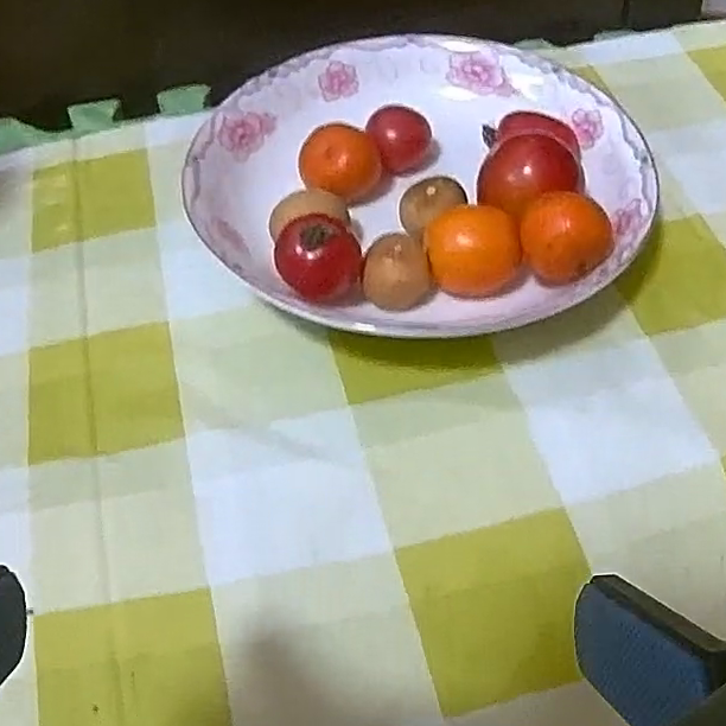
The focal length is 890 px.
Query: With the small orange at 470,239 as the reference, is the fruit bowl at 239,164 to its left or right in the image?
Result: Left.
Query: Hey, how would you shift the small orange at 470,239 so it ends up where the red tomato at 318,255 is? Use the camera's left/right, up/down and forward/back.
Result: Left: 2.1 inches; down: 0.3 inches; back: 0.3 inches.
Query: Is the small orange at 470,239 too wide to fit between gripper fingers opened all the way to 0.7 inches? (Y/N)
Result: Y.
